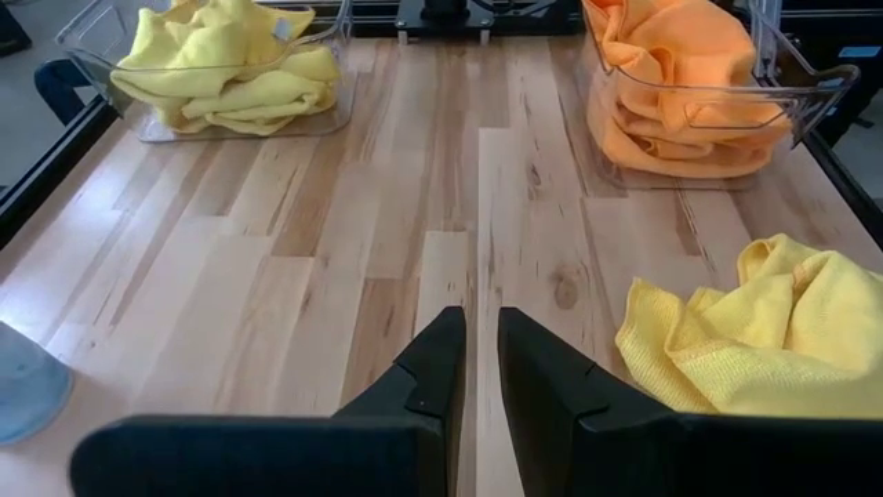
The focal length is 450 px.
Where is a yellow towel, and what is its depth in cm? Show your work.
Pixel: (253, 87)
Edge pixels: (121, 63), (337, 70)
Apparent span = √((337 − 121)² + (70 − 63)²) = 216 px
Real span ≈ 19.2 cm
Depth = focal length × real span / apparent span = 450 × 19.2 / 216 = 40.0 cm
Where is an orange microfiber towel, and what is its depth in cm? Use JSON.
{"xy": [679, 129], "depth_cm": 35.9}
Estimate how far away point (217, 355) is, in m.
0.313
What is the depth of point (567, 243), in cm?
36.5
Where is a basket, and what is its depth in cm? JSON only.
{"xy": [97, 39], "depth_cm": 43.7}
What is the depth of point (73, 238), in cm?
38.7
